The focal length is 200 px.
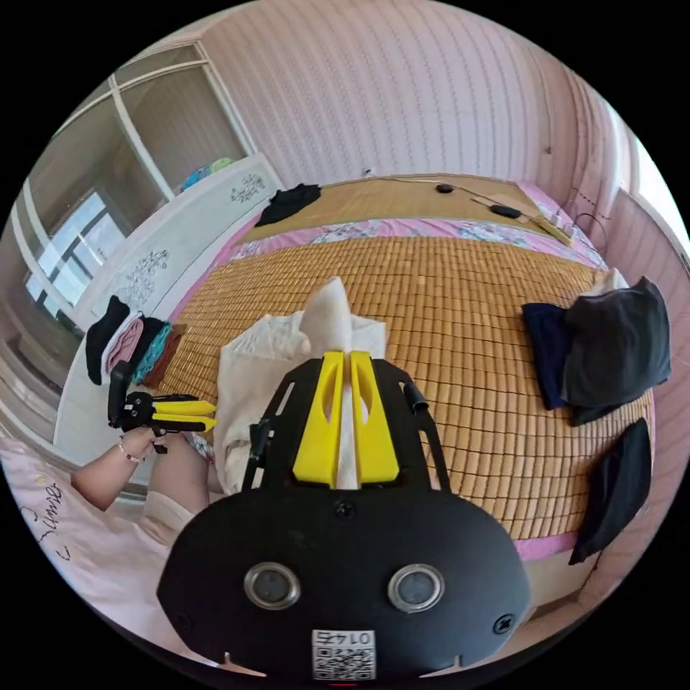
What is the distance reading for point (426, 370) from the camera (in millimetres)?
430

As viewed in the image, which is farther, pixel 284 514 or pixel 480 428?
pixel 480 428

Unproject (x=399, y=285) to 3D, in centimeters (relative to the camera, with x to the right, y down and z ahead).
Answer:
(17.5, -20.3, 58.7)

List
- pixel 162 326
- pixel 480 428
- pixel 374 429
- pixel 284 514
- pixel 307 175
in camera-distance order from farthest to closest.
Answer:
pixel 307 175, pixel 162 326, pixel 480 428, pixel 374 429, pixel 284 514

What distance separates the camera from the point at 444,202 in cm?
83.1

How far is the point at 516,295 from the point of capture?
452 millimetres

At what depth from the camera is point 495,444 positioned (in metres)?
0.308

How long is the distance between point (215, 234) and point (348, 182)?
3.829 ft

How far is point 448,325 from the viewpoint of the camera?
0.471 m

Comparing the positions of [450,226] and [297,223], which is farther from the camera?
[297,223]

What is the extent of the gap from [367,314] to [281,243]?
0.774 metres

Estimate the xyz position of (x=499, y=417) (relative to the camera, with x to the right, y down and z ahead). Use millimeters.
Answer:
(324, 135, 330)

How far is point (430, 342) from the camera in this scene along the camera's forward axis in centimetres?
46.3

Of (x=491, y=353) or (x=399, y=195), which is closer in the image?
(x=491, y=353)

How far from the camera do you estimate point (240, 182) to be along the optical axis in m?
1.206

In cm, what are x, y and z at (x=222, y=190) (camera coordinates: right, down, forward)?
(-94.5, -126.1, 111.3)

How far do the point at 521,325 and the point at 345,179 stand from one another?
6.083ft

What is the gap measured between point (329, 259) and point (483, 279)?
1.859 ft

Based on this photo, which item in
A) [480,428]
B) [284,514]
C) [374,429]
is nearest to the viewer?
[284,514]

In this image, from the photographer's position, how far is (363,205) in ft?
3.297

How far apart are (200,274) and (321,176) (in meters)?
1.369

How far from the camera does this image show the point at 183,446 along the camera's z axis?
1.635 ft

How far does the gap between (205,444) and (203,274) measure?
1171 millimetres
